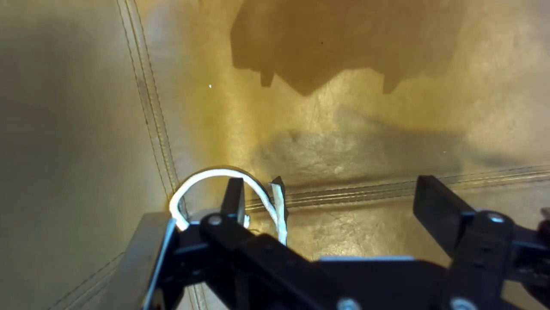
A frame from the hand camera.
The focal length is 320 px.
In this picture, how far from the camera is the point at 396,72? The depth of the point at 396,72 is 246 mm.
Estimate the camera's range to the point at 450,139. The depth of the point at 450,139 is 255 mm.
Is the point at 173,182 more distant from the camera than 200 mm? yes
